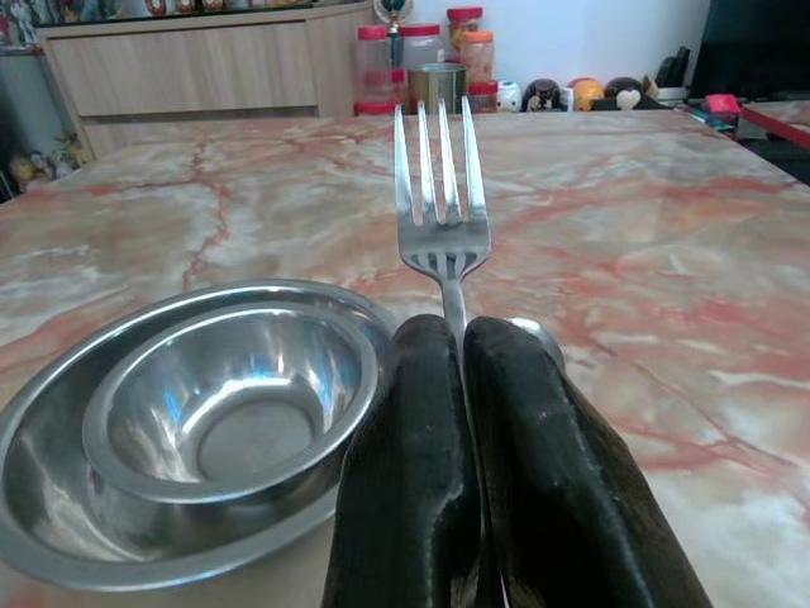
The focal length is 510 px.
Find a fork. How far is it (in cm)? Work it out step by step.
Position in the image: (446, 250)
Edge pixels: (397, 236), (488, 225)
Size in the image = sqrt((488 - 397)^2 + (236 - 225)^2) = 92 px
Physical size: about 2.4 cm
Distance = focal length * physical size / size in the image = 510 * 2.4 / 92 = 13.3 cm
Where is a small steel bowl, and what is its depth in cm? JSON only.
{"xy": [246, 393], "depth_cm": 26.3}
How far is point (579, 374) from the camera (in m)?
0.278
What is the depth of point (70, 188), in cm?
62.7
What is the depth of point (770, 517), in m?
0.201
